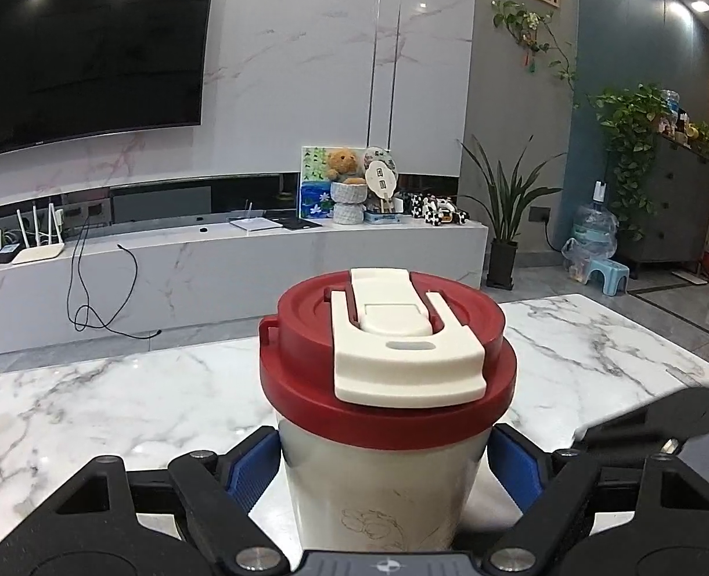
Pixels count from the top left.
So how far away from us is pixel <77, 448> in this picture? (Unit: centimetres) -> Approx. 30.2 cm.
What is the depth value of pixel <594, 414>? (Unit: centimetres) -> Approx. 38.4 cm.
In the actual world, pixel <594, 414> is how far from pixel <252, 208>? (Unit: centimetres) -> Approx. 150.1 cm.
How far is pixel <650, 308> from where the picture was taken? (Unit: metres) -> Approx. 1.932 m.
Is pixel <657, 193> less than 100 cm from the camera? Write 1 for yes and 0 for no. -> 0
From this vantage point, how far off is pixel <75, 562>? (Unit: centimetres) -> Approx. 4.7 cm.
